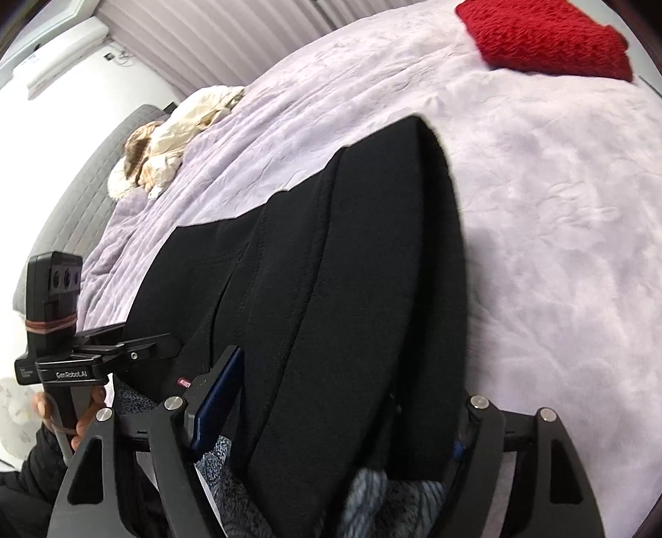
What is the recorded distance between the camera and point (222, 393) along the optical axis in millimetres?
80

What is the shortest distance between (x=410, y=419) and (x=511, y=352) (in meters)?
0.064

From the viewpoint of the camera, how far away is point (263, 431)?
3.02 inches

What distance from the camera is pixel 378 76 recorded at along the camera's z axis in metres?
0.297

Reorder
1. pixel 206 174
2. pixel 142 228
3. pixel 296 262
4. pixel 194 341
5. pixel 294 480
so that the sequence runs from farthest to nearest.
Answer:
pixel 142 228 → pixel 206 174 → pixel 194 341 → pixel 296 262 → pixel 294 480

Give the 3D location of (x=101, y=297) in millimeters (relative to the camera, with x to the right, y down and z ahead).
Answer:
(-757, 86, 622)

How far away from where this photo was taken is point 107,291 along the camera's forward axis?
2.034 feet

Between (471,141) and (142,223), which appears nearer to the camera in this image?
(471,141)

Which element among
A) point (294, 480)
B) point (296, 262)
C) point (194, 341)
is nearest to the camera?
point (294, 480)

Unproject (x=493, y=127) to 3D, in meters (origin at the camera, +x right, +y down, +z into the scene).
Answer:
(0.133, -0.117, 0.163)

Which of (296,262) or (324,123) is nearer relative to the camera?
(296,262)

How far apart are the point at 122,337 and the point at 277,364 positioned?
22.7 cm

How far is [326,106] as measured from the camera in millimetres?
334

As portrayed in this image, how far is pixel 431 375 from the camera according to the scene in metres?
0.077

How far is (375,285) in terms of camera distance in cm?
8.6

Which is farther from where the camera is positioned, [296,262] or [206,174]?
[206,174]

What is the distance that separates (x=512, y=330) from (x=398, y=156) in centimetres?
9.6

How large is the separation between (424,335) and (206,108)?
1.203 meters

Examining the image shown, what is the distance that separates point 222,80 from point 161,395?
7.560ft

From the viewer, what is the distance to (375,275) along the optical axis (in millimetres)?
87

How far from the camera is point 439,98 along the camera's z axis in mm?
210

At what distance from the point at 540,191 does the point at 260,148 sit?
0.397 meters

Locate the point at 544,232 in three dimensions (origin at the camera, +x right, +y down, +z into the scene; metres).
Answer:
(0.120, -0.022, 0.111)
